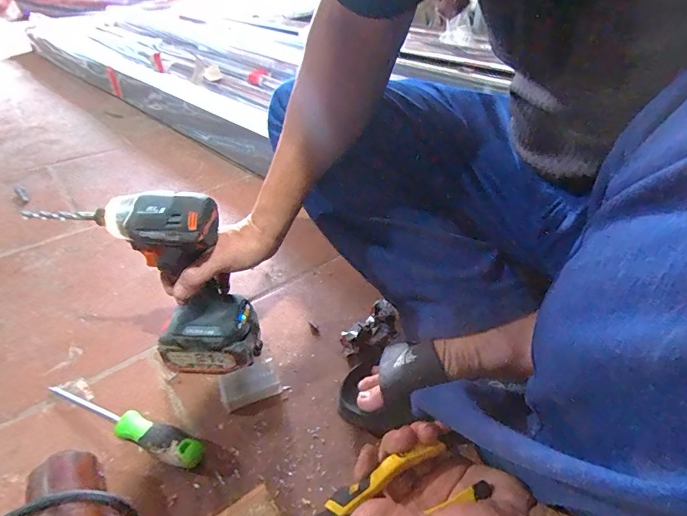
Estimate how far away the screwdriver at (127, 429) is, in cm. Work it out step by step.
Edges: (54, 386), (198, 465)
Actual size across the line of sight ≈ 18.7 cm
Size in pixels = √((198 - 54)² + (465 - 386)²) = 164 px
Focal length ≈ 390 px
Depth = focal length × actual size / size in pixels = 390 × 18.7 / 164 = 44.5 cm
